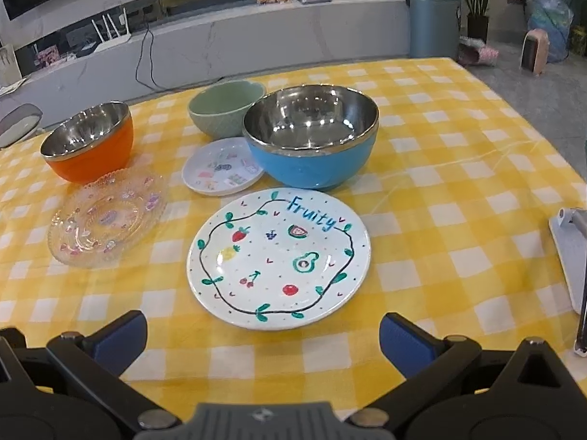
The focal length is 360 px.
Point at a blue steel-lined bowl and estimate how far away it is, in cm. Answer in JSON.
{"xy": [311, 135], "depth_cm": 34.3}
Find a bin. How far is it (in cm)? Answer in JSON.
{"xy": [434, 20], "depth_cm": 123.4}
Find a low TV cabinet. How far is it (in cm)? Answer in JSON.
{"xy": [222, 34], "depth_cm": 147.7}
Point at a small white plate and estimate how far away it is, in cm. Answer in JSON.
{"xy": [222, 167], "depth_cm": 38.8}
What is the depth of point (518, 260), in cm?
24.2
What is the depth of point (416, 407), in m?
0.060
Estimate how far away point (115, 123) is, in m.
0.418
